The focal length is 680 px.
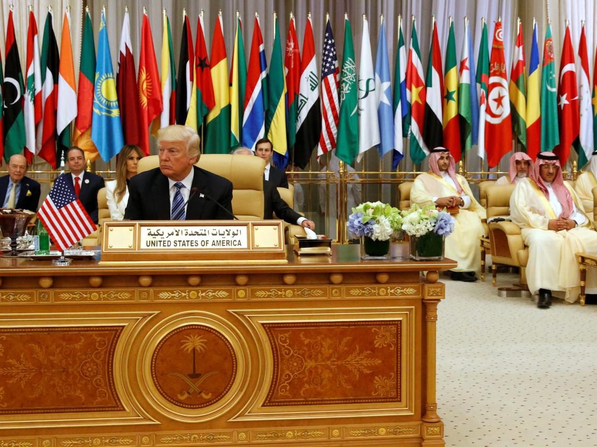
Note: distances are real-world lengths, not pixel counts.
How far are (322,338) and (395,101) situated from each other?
20.0ft

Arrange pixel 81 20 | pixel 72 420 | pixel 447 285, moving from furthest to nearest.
1. pixel 81 20
2. pixel 447 285
3. pixel 72 420

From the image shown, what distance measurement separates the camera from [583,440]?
8.99 feet

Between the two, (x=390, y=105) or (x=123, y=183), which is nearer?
(x=123, y=183)

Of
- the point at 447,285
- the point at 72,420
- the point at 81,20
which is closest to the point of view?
the point at 72,420

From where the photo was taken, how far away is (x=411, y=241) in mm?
2670

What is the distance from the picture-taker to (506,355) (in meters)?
4.14

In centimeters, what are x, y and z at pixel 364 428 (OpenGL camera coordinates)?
(25, -77, -256)

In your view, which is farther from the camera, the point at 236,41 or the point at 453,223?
the point at 236,41

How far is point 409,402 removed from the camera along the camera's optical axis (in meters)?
2.58

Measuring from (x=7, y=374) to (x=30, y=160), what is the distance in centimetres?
595

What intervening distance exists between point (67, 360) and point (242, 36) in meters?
6.58

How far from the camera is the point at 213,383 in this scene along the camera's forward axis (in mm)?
2503

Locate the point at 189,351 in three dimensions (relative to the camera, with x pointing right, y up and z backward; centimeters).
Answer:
(-40, -47, -249)

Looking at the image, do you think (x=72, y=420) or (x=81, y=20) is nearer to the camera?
(x=72, y=420)

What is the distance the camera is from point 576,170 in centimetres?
869

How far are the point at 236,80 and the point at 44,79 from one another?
2153mm

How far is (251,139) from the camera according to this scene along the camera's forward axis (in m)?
7.81

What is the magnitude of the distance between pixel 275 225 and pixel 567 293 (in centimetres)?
412

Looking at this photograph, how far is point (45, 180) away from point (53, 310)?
626 centimetres

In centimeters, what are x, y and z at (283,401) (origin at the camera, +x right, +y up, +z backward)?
(-5, -66, -253)

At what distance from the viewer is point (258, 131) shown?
7.80 m

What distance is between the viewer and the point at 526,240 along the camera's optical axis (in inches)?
238
